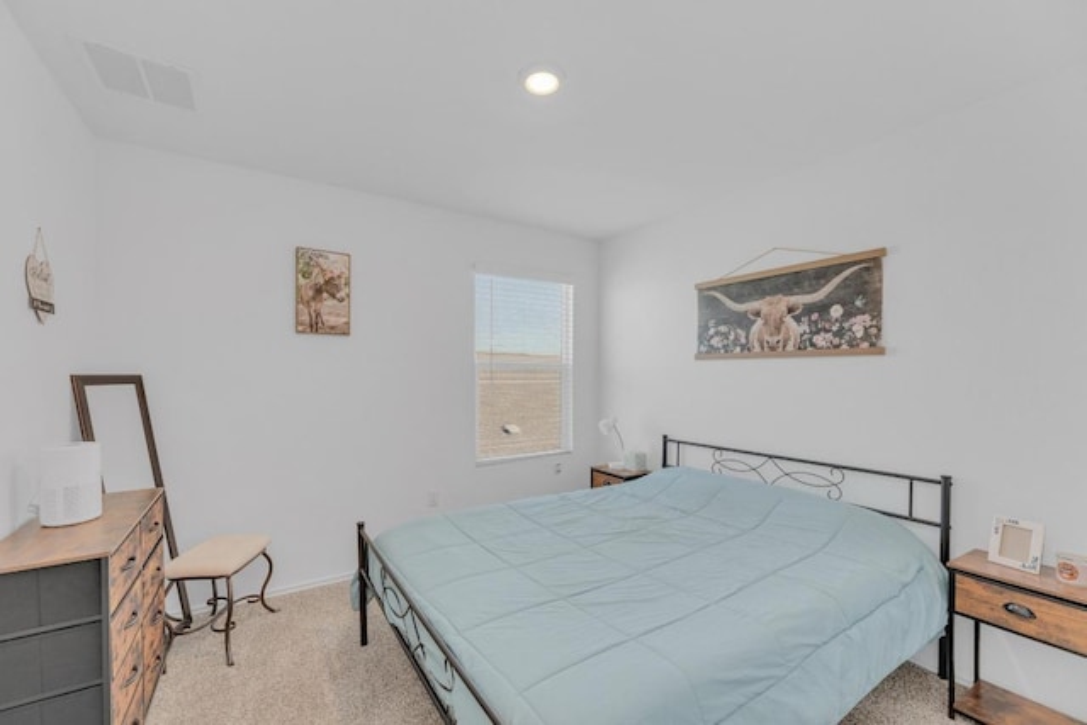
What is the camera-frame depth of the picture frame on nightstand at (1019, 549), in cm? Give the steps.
Opposite edges: (989, 540), (1042, 550)
True span across the view ~ 22.9 cm
Span in pixels = sqrt((1042 - 989)**2 + (550 - 540)**2) = 54 px
Focal length ~ 480 px
Depth = focal length * true span / span in pixels = 480 * 22.9 / 54 = 203.6 cm
